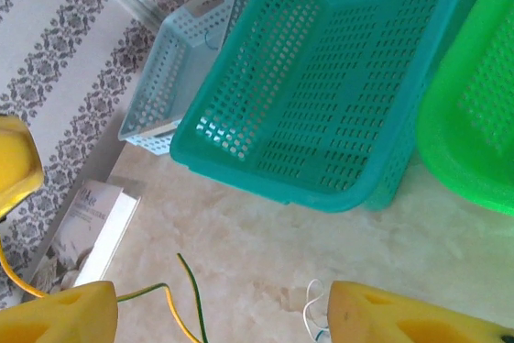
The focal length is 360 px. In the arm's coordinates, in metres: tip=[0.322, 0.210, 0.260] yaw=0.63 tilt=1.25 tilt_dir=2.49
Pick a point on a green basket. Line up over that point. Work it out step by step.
Green basket: at (465, 113)
Going straight down, the gripper lands: below the picture
Error right in the picture ≈ 0.082 m
Error up in the picture ≈ 0.155 m
Picture right, in the arm's axes = (cos(yaw), sin(yaw)) = (cos(0.63), sin(0.63)) = (0.808, 0.589)
Picture up, in the arm's axes = (-sin(yaw), cos(yaw)) = (-0.589, 0.808)
Move = error right × picture right + error up × picture up = 0.082 × (0.808, 0.589) + 0.155 × (-0.589, 0.808) = (-0.025, 0.174) m
Goal = tip + move = (0.322, 0.210) + (-0.025, 0.174) = (0.297, 0.384) m
Distance to move = √((-0.025)² + 0.174²) = 0.176 m
Lined up to begin with (within 0.02 m)? 0.176 ≥ 0.02, so no
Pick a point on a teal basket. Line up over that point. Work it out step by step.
Teal basket: at (300, 116)
Going straight down, the gripper lands: below the picture
Error right in the picture ≈ -0.065 m
Error up in the picture ≈ 0.306 m
Picture right, in the arm's axes = (cos(yaw), sin(yaw)) = (cos(0.63), sin(0.63)) = (0.808, 0.589)
Picture up, in the arm's axes = (-sin(yaw), cos(yaw)) = (-0.589, 0.808)
Move = error right × picture right + error up × picture up = -0.065 × (0.808, 0.589) + 0.306 × (-0.589, 0.808) = (-0.233, 0.209) m
Goal = tip + move = (0.322, 0.210) + (-0.233, 0.209) = (0.089, 0.419) m
Distance to move = √((-0.233)² + 0.209²) = 0.313 m
Lined up to begin with (within 0.02 m)? 0.313 ≥ 0.02, so no
